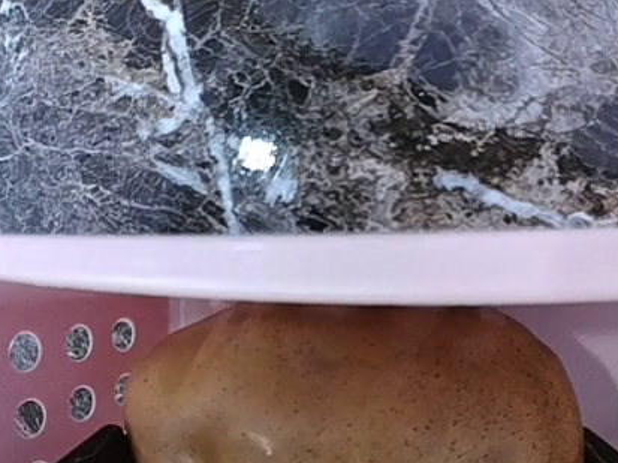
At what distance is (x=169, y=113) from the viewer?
0.482ft

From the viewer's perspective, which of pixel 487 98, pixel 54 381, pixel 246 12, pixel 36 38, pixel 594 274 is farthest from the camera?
pixel 36 38

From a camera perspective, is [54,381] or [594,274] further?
[54,381]

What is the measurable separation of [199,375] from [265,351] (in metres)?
0.012

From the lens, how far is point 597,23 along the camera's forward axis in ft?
0.354

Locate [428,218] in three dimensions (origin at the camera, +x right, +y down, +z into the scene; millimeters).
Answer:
(29, -3, 122)

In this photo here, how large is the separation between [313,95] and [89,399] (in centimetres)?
9.4

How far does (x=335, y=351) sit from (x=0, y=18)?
7.98 inches

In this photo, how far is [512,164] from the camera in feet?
0.378

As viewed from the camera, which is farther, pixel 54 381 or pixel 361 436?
pixel 54 381

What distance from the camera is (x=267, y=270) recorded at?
4.7cm

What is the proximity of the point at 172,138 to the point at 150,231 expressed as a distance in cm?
2.8

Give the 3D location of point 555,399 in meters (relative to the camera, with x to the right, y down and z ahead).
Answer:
(0.039, 0.028, 0.073)

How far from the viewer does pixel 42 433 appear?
9.2cm

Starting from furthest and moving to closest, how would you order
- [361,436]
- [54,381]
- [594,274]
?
1. [54,381]
2. [361,436]
3. [594,274]

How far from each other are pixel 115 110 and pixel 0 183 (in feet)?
0.207

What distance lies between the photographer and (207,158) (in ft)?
0.465

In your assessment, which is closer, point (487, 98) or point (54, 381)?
point (54, 381)

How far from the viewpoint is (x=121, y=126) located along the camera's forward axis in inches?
6.02

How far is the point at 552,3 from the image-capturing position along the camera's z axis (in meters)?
0.112

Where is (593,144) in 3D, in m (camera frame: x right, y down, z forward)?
(0.068, -0.020, 0.109)

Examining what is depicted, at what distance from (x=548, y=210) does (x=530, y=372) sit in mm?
51

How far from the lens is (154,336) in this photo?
0.127 meters
